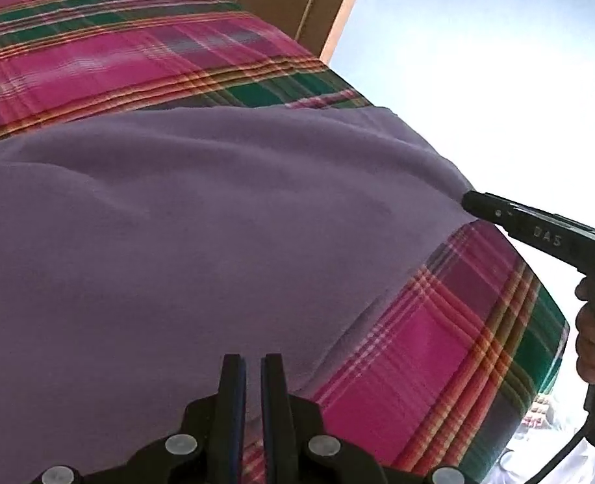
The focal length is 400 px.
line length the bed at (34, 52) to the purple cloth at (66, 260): 24.6 centimeters.
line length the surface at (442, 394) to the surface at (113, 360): 15.5 centimeters.
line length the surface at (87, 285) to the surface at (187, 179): 7.3 centimeters.
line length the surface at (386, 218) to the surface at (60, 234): 17.7 centimeters.
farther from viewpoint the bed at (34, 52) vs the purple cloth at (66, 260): The bed.
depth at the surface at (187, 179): 18.4 centimeters.
